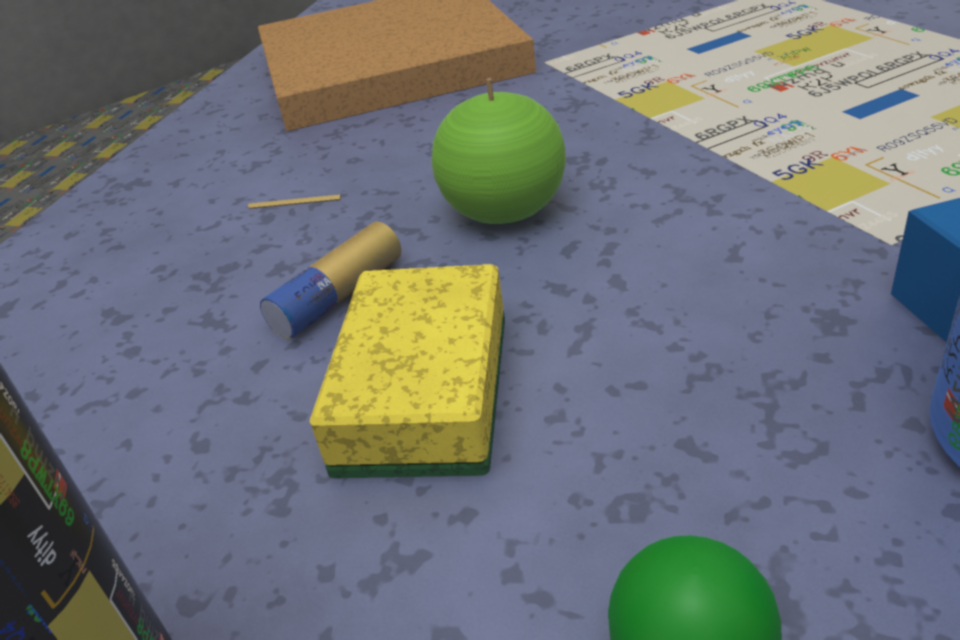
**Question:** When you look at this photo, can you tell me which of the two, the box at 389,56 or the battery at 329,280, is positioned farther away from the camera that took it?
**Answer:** the box

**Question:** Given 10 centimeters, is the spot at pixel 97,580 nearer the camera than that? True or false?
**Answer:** false

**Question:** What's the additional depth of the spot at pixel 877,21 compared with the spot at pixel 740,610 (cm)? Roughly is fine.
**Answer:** 37 centimeters

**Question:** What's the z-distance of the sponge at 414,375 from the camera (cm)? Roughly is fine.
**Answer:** 29 centimeters

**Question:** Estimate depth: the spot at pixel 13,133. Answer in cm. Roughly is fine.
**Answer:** 276 centimeters

